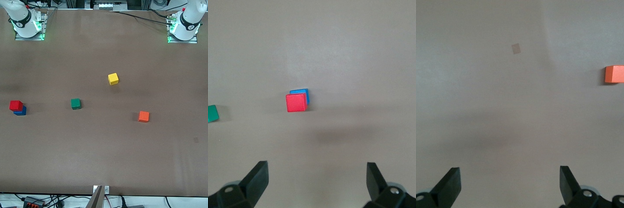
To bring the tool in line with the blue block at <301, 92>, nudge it left.
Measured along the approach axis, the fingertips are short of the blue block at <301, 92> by 14.1 inches.
